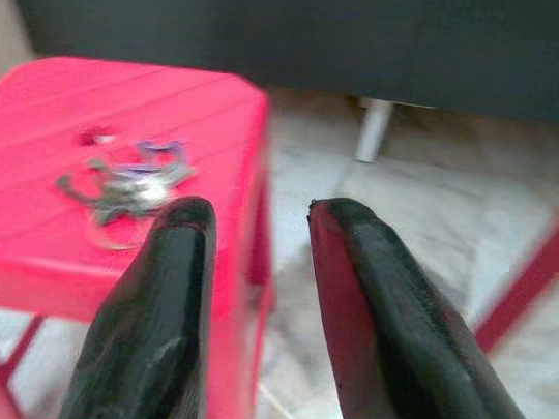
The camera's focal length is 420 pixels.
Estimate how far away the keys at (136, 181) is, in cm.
29.5
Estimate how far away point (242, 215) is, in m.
0.28
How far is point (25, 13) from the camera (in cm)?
82.4
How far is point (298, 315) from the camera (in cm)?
73.8
